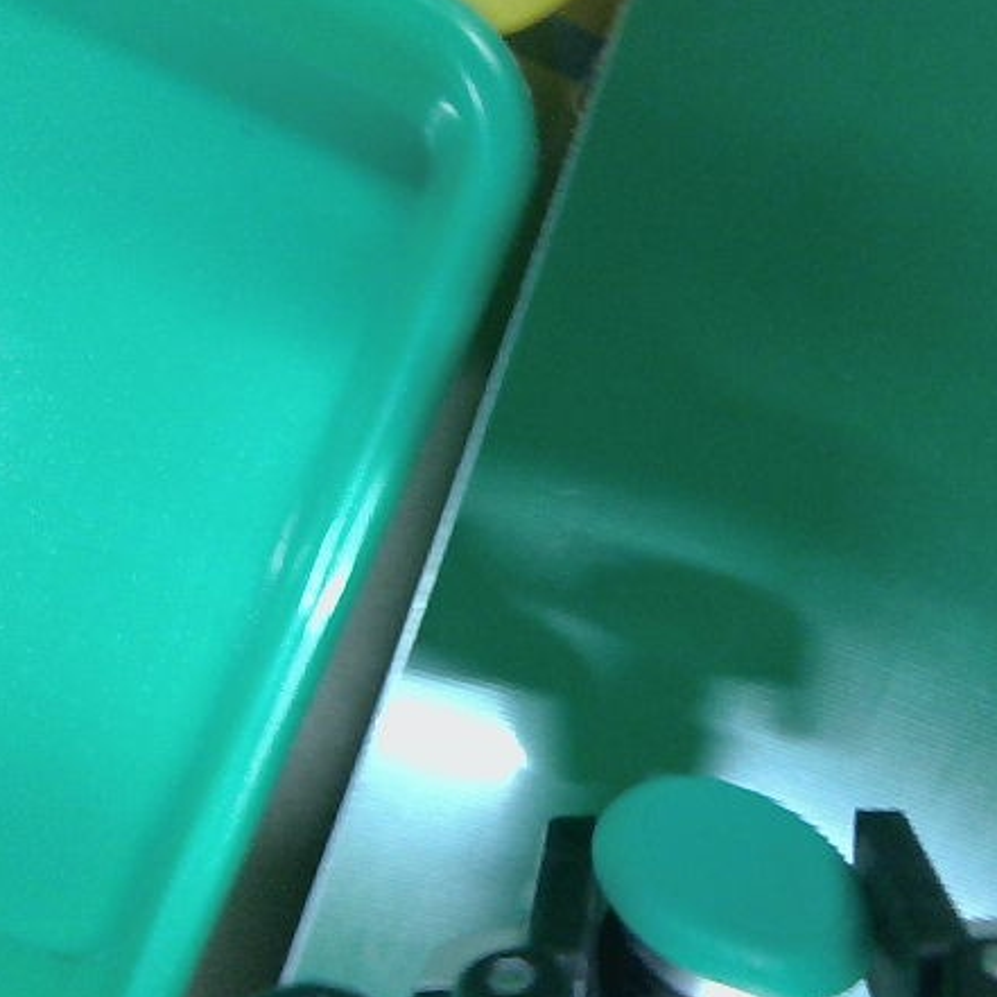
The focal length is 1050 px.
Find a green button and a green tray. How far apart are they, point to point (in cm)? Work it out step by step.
Green button: pixel (729, 885), depth ~ 13.9 cm
Green tray: pixel (222, 188), depth ~ 21.2 cm
Offset across the image ~ 14.9 cm
Depth offset = 21.2 - 13.9 = 7.3 cm
Straight-line distance = sqrt(offset across the image**2 + depth offset**2) = sqrt(14.9**2 + 7.3**2) = 16.6 cm
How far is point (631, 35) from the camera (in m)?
0.15
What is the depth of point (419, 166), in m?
0.21
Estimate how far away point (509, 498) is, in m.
0.17
